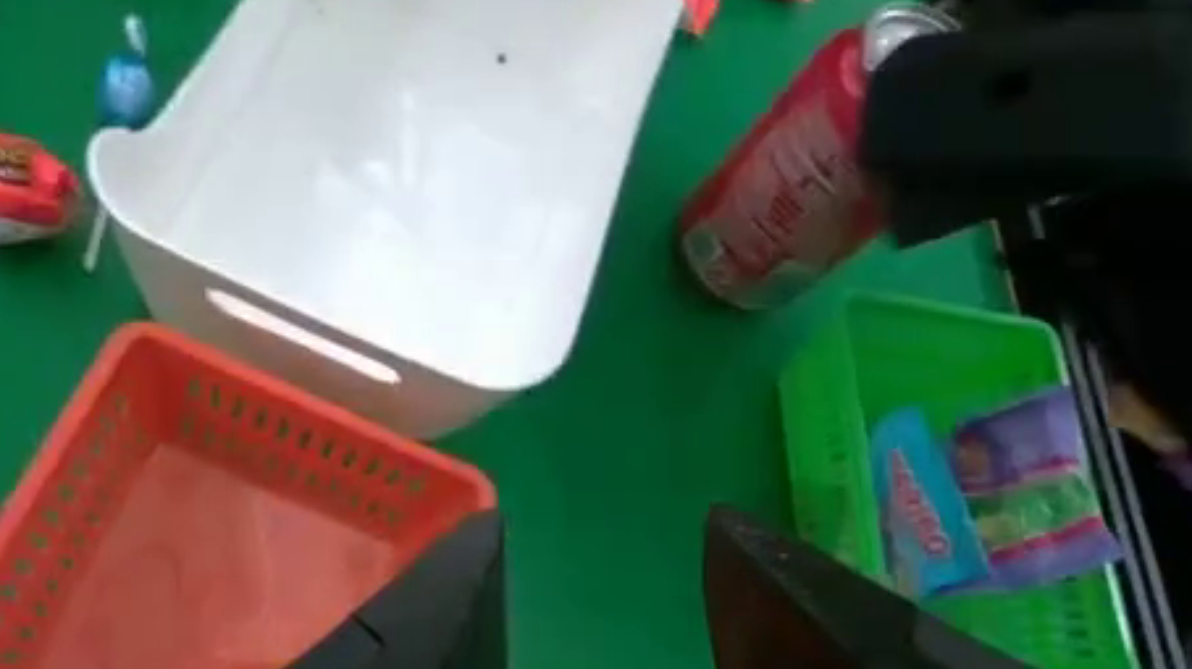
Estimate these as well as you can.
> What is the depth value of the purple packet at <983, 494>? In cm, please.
34.4cm
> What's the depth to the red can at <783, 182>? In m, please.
0.303m
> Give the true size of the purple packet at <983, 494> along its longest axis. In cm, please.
6.8cm
